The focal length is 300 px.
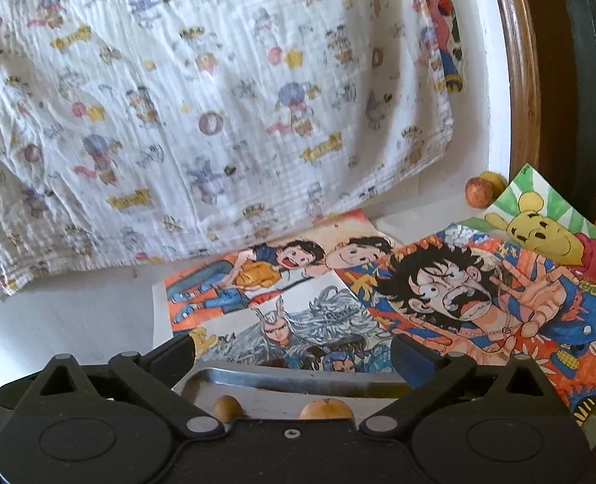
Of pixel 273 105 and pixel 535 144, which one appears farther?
pixel 535 144

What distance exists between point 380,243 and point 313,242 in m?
0.116

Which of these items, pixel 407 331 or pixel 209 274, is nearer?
pixel 407 331

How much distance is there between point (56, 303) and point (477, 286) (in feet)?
2.464

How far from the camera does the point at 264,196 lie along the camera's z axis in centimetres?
47.1

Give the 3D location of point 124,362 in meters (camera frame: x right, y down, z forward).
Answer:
(-0.052, 0.035, 0.075)

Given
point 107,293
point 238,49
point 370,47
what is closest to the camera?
point 238,49

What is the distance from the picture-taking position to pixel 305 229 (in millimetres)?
553

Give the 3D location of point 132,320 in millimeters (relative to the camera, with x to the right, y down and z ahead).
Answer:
(-330, 151, 531)

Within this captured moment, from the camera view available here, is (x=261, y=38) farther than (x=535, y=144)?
No

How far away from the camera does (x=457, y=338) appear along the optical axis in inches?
11.89

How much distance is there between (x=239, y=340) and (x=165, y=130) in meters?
0.310

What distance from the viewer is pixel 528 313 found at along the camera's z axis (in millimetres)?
299

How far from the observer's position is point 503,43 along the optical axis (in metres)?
0.426

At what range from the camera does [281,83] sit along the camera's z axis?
1.323 feet

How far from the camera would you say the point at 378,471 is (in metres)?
0.041

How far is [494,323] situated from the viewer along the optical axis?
306 millimetres

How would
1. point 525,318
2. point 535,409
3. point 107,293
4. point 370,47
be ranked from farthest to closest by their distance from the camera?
1. point 107,293
2. point 370,47
3. point 525,318
4. point 535,409

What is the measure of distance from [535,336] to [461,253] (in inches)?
7.71

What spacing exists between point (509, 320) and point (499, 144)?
1.507 feet

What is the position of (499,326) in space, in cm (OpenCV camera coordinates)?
(24.2, 9.6, 29.8)

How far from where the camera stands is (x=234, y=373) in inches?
11.41

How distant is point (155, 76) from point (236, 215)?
9.90 inches
